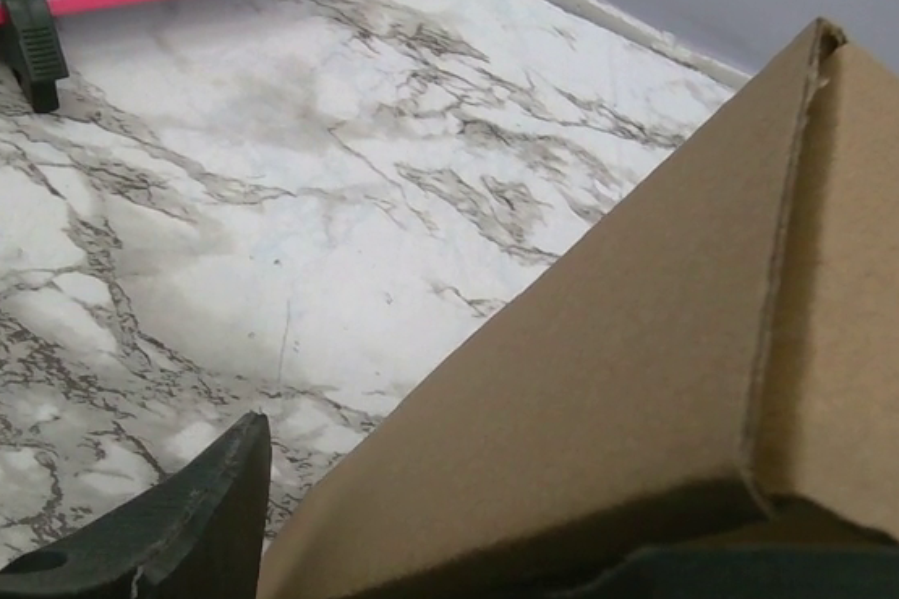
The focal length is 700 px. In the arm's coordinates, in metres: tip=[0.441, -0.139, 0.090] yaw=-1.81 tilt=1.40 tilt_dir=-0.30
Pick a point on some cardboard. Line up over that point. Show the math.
Cardboard: at (779, 344)
Going straight down, the gripper lands at: (259, 521)
Gap right in the picture ≈ 0.009 m
Gap up in the picture ≈ -0.029 m (as if seen from straight overhead; perspective puts the point's pixel above the landing spot)
Picture right, in the arm's axes = (cos(yaw), sin(yaw)) = (cos(-1.81), sin(-1.81)) = (-0.237, -0.972)
Picture up, in the arm's axes = (-sin(yaw), cos(yaw)) = (0.972, -0.237)
Move = gap right × picture right + gap up × picture up = 0.009 × (-0.237, -0.972) + (-0.029) × (0.972, -0.237) = (-0.030, -0.002) m
New position = tip + move = (0.441, -0.139) + (-0.030, -0.002) = (0.411, -0.141) m
Distance to move = √((-0.030)² + (-0.002)²) = 0.030 m
Lined up before the move (within 0.02 m)? 0.030 ≥ 0.02, so no
